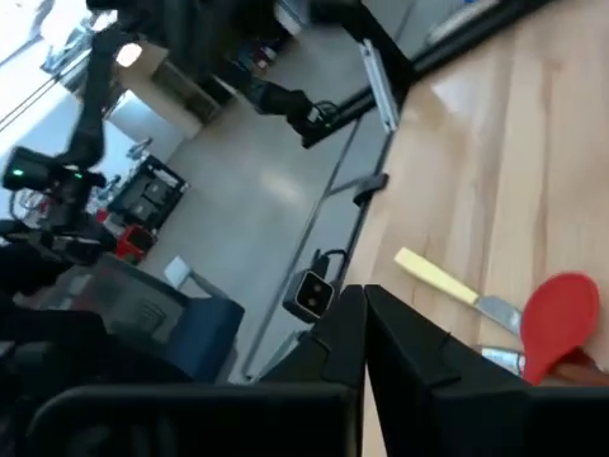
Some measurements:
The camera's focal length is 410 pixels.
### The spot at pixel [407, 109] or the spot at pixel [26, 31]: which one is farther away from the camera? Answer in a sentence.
The spot at pixel [26, 31] is further away.

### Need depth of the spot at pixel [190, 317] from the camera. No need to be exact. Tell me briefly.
1.7 m from the camera.

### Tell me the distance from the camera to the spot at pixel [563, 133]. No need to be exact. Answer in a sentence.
I'd say 0.4 m.

